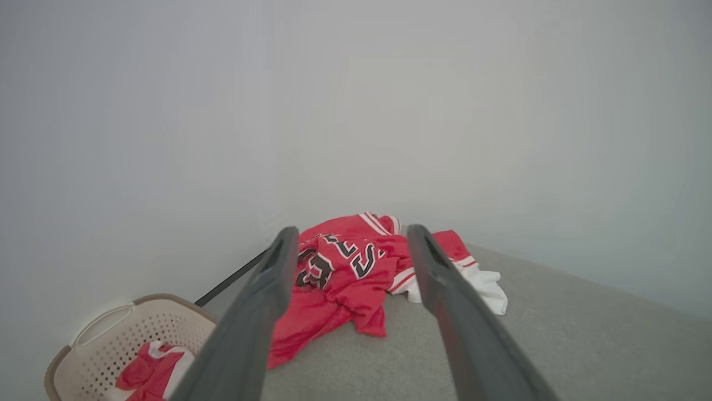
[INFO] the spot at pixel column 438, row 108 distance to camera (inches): 20.8
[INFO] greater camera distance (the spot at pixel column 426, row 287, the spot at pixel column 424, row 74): spot at pixel column 424, row 74
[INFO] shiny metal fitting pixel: not found
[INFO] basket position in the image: column 112, row 320
